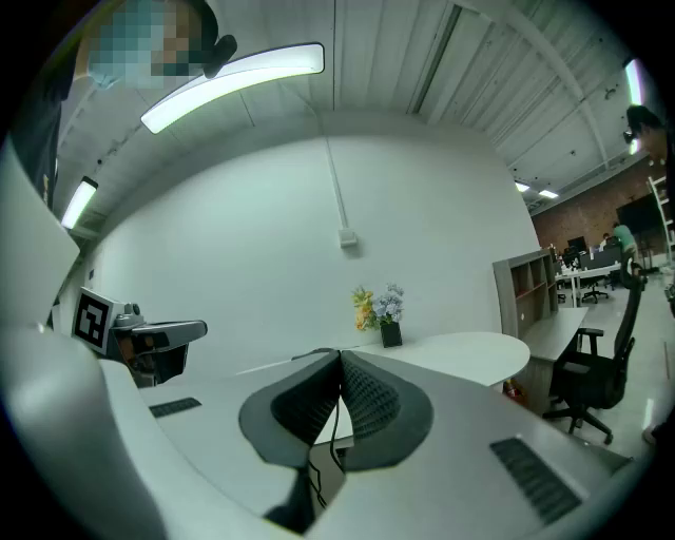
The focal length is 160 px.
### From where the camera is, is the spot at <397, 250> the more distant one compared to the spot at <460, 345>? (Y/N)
Y.

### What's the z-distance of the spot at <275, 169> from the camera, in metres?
Its depth is about 0.971 meters.

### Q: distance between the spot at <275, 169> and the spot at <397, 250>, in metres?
Straight line: 0.991 meters.

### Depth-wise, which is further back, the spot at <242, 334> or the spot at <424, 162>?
My answer is the spot at <424, 162>.

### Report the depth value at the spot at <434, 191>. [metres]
Depth: 0.997 meters.

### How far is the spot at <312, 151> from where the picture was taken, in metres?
Roughly 1.009 meters from the viewpoint.

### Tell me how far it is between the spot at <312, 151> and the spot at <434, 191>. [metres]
It comes to 0.938 meters.

